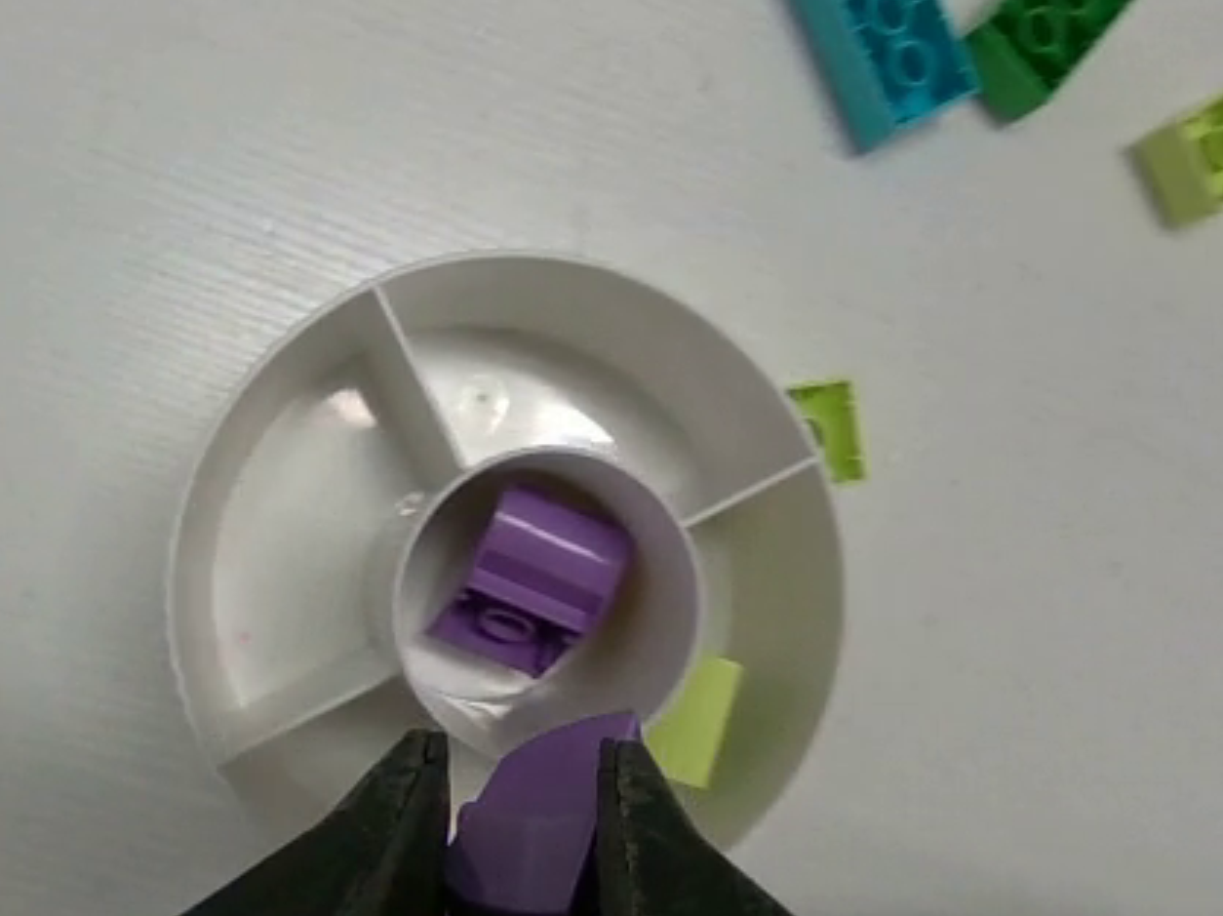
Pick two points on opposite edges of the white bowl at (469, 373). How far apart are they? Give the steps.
Physical size ≈ 14.7 cm
Edges: (174, 542), (841, 555)
Size in the image = √((841 − 174)² + (555 − 542)²) = 667 px
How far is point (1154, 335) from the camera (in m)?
0.383
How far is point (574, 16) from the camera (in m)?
0.334
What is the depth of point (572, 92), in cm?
33.6
